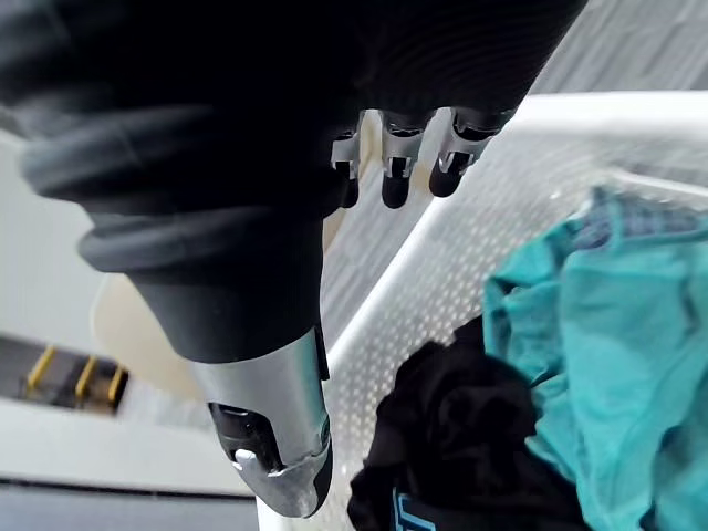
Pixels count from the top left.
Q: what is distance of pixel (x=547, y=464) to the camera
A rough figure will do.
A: About 8 inches
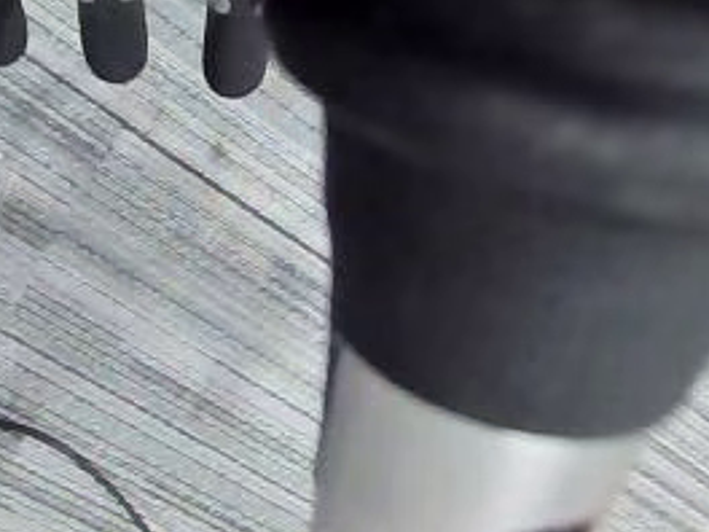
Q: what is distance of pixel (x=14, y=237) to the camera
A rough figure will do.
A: About 21 inches
